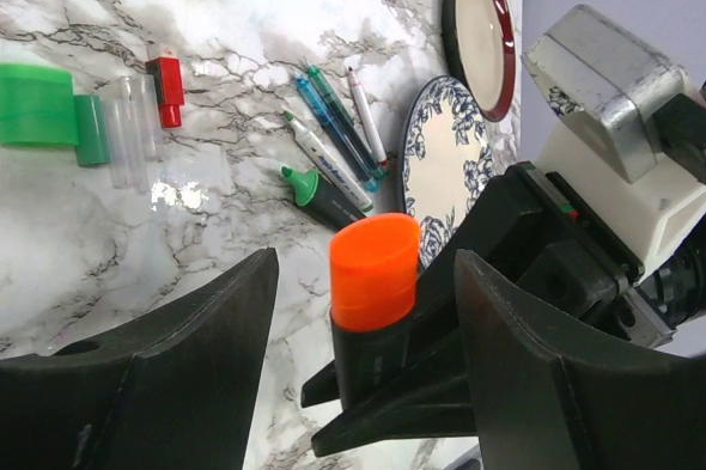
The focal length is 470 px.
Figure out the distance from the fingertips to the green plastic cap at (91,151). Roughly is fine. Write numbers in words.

One hundred thirty-nine millimetres

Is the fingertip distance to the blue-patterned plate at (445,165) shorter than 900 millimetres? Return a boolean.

True

